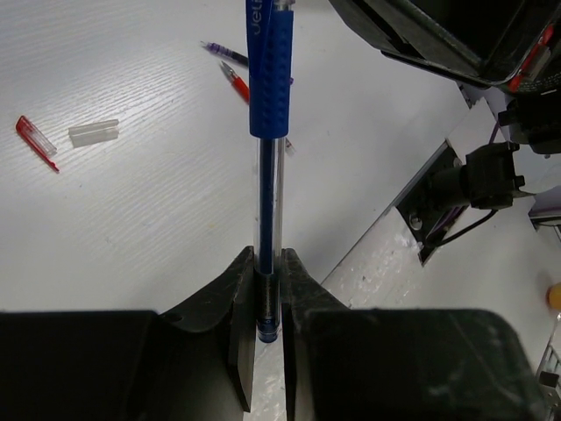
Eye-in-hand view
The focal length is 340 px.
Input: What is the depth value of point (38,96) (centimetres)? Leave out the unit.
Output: 29.3
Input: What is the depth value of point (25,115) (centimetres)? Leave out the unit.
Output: 28.6
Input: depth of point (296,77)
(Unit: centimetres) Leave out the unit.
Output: 45.4
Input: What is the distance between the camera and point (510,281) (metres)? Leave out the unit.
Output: 0.680
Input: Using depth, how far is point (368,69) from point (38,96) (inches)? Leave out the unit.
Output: 17.4
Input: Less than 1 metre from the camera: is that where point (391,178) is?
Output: yep
